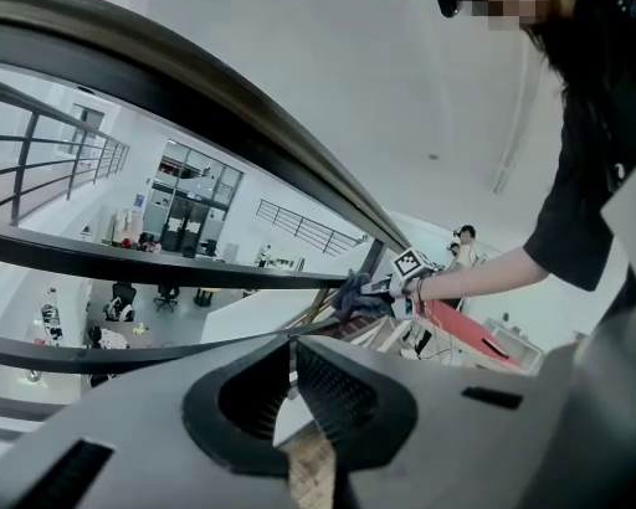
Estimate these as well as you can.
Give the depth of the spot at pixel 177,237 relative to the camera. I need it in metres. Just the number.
7.27

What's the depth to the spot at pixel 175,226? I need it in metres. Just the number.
7.06

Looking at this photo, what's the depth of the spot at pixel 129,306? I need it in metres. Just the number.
2.71

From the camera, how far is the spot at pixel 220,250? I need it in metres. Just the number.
8.91

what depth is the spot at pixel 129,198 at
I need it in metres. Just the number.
4.93

